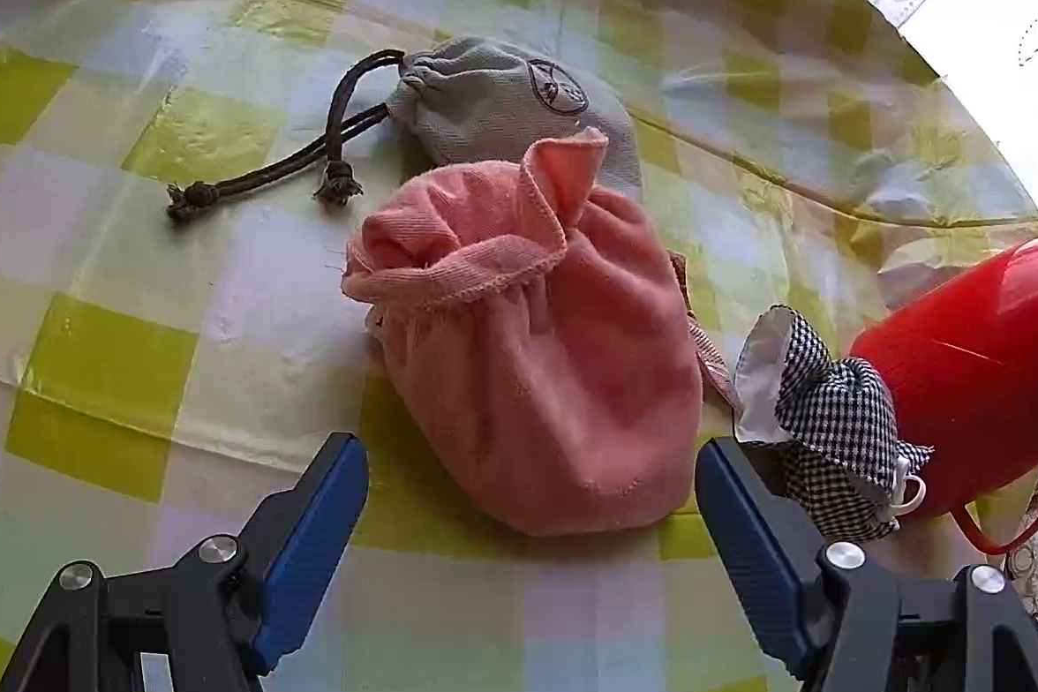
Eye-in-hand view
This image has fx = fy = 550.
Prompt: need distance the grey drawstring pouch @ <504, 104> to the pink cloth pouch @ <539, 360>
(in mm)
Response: 114 millimeters

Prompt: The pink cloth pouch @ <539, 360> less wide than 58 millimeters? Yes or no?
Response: no

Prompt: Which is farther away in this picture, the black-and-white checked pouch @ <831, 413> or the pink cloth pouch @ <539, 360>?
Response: the black-and-white checked pouch

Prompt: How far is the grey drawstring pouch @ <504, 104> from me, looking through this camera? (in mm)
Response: 211 millimeters

